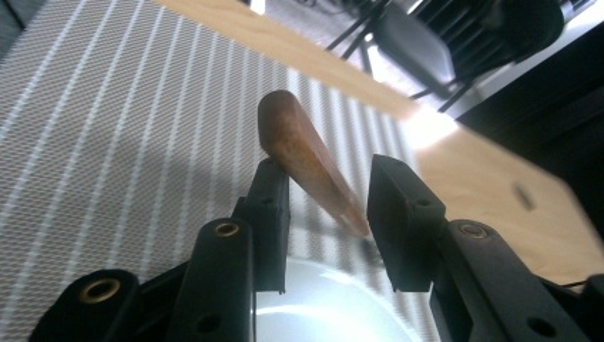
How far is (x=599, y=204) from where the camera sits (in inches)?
46.62

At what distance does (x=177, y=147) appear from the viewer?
0.556 ft

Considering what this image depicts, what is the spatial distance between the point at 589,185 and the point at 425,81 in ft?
2.754

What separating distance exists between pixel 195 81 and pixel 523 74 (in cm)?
151.3

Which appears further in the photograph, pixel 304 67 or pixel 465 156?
pixel 465 156

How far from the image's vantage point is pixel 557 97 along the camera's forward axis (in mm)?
1227

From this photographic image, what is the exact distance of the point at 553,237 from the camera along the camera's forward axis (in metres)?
0.428

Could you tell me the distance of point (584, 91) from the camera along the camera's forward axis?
1.218 m

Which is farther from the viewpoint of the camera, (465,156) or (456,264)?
(465,156)

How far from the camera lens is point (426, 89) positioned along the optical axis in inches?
41.45

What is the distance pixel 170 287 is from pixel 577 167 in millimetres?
1685

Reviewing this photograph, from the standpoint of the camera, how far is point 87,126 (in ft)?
0.486

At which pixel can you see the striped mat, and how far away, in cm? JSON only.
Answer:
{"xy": [107, 143], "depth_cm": 15.0}

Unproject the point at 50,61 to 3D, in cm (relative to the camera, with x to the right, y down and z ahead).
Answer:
(-12.5, -5.4, 15.3)

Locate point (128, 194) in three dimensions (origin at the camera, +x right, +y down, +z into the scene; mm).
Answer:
(-81, 11, 144)

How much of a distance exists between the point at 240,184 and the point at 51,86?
10.3 cm

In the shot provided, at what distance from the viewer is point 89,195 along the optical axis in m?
0.134

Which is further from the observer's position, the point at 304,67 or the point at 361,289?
the point at 304,67
